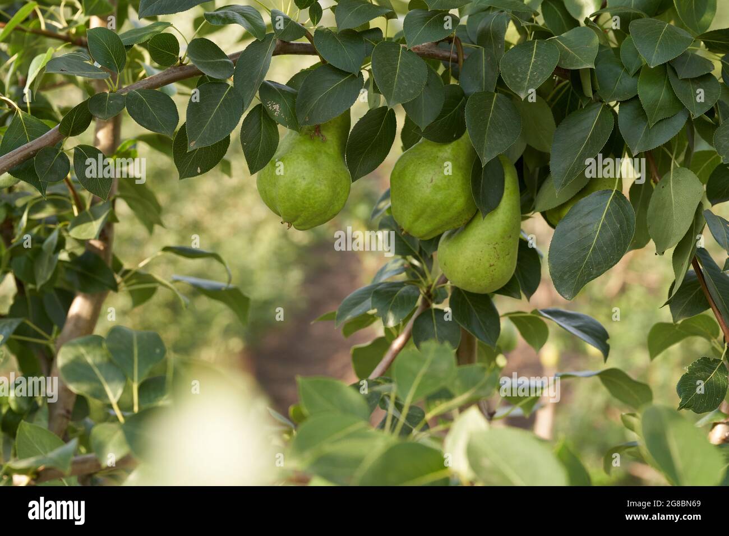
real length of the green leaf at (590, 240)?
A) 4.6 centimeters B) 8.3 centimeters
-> B
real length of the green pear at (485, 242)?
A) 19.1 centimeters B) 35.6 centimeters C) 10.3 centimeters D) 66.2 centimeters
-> C
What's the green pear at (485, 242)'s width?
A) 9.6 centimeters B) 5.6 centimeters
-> B
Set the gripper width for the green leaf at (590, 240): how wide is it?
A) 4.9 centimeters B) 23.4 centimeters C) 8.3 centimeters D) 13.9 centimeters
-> A
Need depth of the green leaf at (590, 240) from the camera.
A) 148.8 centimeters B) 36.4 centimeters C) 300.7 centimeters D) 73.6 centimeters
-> D
